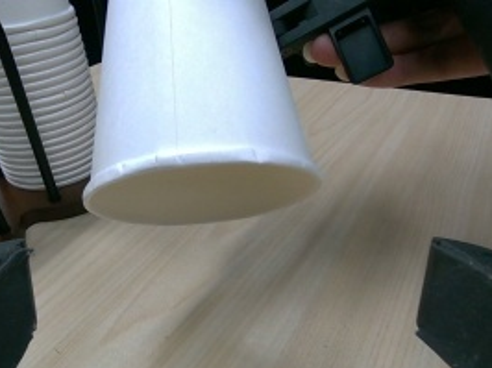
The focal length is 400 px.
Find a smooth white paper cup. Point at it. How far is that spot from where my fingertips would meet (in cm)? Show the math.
Where the fingertips would meet: pixel (230, 245), depth ≈ 11.2 cm
Smooth white paper cup: pixel (204, 158), depth ≈ 10.4 cm
Forward = object depth − fingertip depth = 10.4 − 11.2 = -0.8 cm
Right of the fingertips ≈ -0.8 cm
Down from the fingertips ≈ -2.3 cm
Total distance = √(forward² + right² + down²) = √((-0.8)² + (-0.8)² + (-2.3)²) = 2.6 cm
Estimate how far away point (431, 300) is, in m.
0.080
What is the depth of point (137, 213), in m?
0.141
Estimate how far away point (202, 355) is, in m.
0.169
